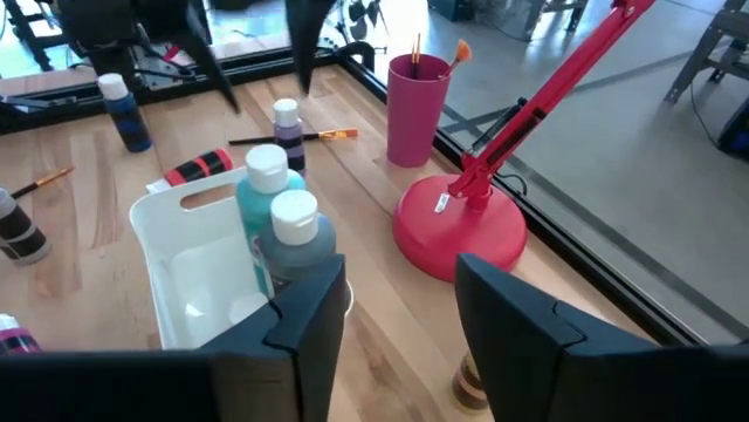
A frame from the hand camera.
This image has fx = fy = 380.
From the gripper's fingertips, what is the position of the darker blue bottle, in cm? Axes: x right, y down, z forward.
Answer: (-5.4, 0.1, 11.7)
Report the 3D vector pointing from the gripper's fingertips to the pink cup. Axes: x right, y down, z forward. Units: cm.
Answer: (3.8, -13.3, 35.0)
